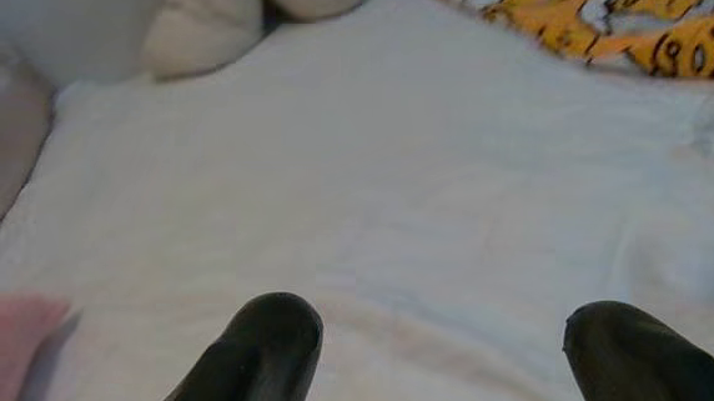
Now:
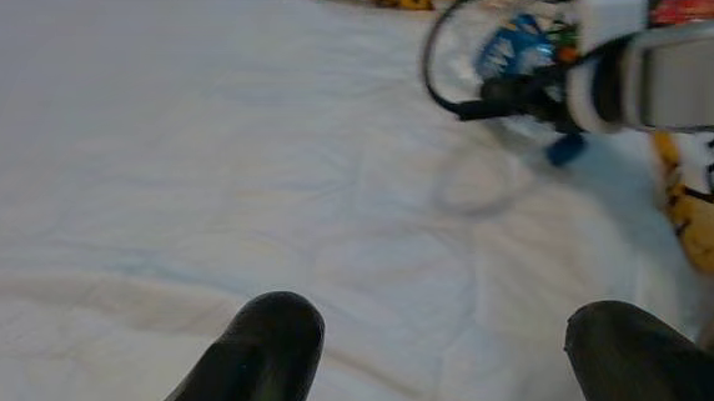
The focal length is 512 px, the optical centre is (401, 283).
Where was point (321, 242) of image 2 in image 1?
[573, 309]
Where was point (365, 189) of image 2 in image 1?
[624, 260]
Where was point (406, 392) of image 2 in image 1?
out of view
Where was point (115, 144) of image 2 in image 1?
[393, 195]
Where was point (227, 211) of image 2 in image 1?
[484, 266]
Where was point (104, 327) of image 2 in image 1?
[368, 354]
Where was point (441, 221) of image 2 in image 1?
[711, 306]
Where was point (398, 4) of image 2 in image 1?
[676, 74]
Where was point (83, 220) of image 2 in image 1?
[361, 258]
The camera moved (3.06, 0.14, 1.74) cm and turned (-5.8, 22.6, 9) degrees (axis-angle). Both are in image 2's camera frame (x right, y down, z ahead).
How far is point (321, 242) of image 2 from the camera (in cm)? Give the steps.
Same point in image 1: (573, 309)
Lens distortion: small
Corrected for the turn = (573, 309) rotated by (5.8, -22.6, -9) degrees = (363, 246)
Parallax in x = 363 - 321 = 42 px
Pixels from centre = 363 - 401 = -38 px
Depth = (focal length * move right - pixels from centre * move ahead) / parallax = (512 * 3.06 - (-38) * 1.74) / 42 = (1566.72 - (-66.12)) / 42 = 1632.84 / 42 = 38.9 cm
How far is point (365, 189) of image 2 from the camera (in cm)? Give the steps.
Same point in image 1: (624, 260)
Lens distortion: small
Corrected for the turn = (624, 260) rotated by (5.8, -22.6, -9) degrees = (402, 194)
Parallax in x = 402 - 365 = 37 px
Pixels from centre = 402 - 401 = 1 px
Depth = (focal length * move right - pixels from centre * move ahead) / parallax = (512 * 3.06 - 1 * 1.74) / 37 = (1566.72 - 1.74) / 37 = 1564.98 / 37 = 42.3 cm
